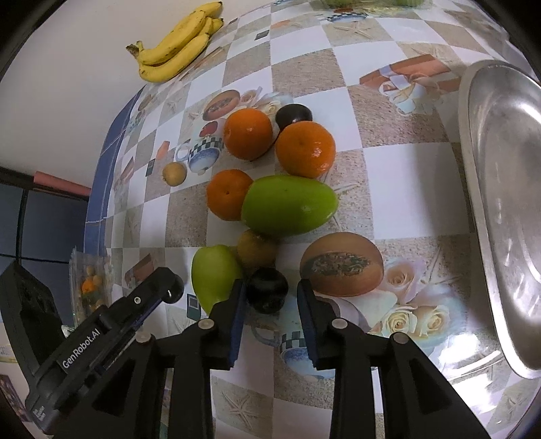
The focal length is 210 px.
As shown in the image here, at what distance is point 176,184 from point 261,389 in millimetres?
206

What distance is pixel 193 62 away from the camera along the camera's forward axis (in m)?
0.26

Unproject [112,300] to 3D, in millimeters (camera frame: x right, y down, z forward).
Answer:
(-285, 123, 283)

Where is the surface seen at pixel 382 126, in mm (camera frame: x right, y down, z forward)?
(78, -73, 114)

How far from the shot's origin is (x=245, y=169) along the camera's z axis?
164 mm

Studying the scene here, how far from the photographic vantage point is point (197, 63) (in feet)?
0.82

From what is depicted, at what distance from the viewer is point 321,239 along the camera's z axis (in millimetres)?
128

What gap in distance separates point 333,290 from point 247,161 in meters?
0.12

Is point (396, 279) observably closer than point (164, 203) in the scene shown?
Yes

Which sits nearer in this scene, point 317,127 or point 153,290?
point 317,127

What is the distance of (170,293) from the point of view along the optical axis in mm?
153

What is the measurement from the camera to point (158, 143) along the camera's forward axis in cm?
24.8

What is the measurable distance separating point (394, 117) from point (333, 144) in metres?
0.06

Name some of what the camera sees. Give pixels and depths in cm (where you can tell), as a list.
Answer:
- steel tray (500, 188)
- small brown fruit (256, 248): 12.5 cm

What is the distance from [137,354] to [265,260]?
0.09 m

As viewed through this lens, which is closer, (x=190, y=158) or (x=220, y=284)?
(x=220, y=284)

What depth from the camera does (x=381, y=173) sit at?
114 millimetres

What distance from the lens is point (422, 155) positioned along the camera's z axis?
0.10 m
